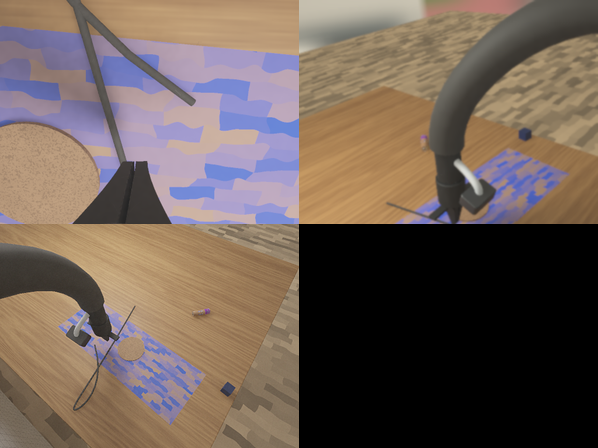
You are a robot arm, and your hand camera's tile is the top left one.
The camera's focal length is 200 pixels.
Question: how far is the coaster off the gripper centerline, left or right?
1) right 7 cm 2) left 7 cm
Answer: 2)

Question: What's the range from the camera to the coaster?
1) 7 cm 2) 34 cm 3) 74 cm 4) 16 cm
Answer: 4)

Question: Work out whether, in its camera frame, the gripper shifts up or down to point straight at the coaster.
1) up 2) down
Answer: 2)

